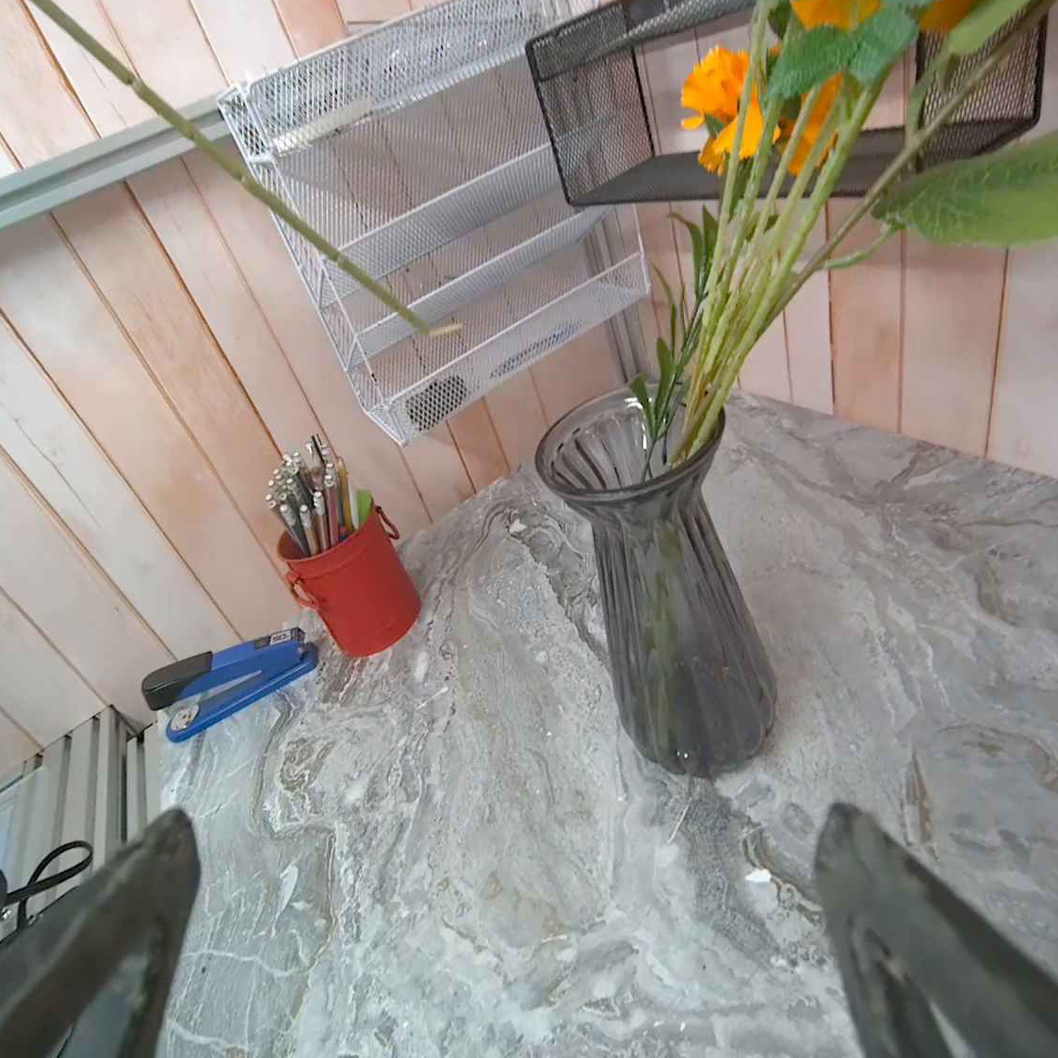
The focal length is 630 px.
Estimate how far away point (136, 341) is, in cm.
60.0
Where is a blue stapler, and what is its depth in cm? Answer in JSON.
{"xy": [205, 687], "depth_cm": 58.5}
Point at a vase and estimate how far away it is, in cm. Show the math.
Location: (683, 643)
Edge pixels: (611, 393), (736, 765)
Size in pixels = sqrt((736 - 611)^2 + (765 - 393)^2) = 392 px
Real size ≈ 22.2 cm
Distance = focal length * real size / size in pixels = 630 * 22.2 / 392 = 35.7 cm
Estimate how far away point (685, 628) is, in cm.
34.0
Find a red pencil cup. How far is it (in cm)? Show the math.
Location: (350, 584)
Edge pixels: (301, 603), (406, 570)
Size in pixels = sqrt((406 - 301)^2 + (603 - 570)^2) = 110 px
Real size ≈ 9.8 cm
Distance = focal length * real size / size in pixels = 630 * 9.8 / 110 = 56.1 cm
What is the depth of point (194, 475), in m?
0.658
